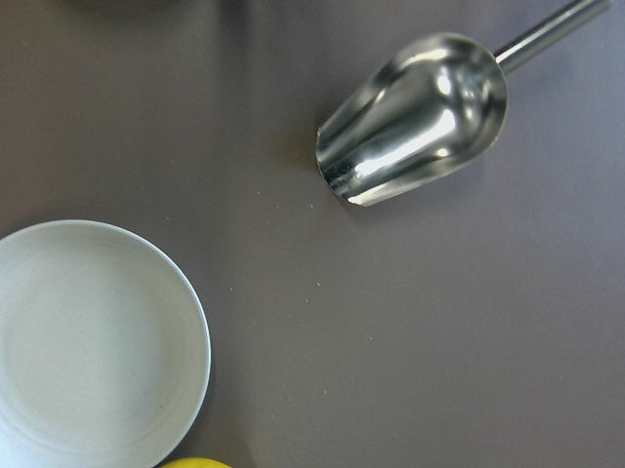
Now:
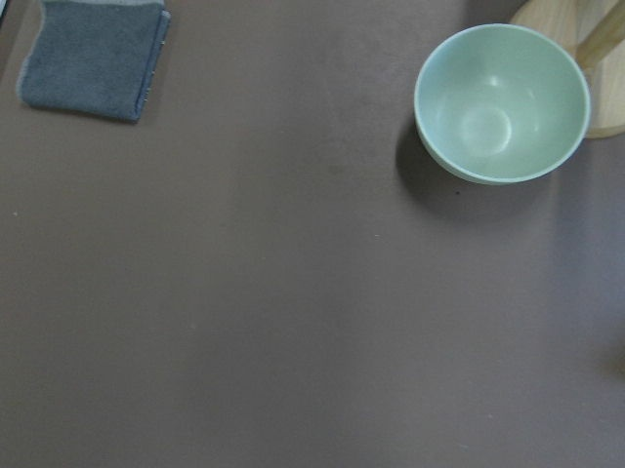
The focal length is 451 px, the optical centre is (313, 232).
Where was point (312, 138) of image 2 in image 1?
out of view
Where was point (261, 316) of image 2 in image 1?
out of view
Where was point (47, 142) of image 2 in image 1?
out of view
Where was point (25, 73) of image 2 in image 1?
out of view
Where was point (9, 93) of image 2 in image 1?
out of view
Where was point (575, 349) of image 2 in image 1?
[246, 139]
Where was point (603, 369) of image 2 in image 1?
[274, 155]
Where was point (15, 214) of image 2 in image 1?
out of view
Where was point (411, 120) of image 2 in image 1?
out of view
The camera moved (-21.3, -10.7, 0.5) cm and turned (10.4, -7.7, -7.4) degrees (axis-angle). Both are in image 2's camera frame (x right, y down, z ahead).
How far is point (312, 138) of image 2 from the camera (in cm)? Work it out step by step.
Same point in image 1: out of view, so can't triangulate
Depth ~ 41.8 cm
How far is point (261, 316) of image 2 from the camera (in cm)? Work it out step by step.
Same point in image 1: out of view, so can't triangulate
Depth ~ 39.1 cm
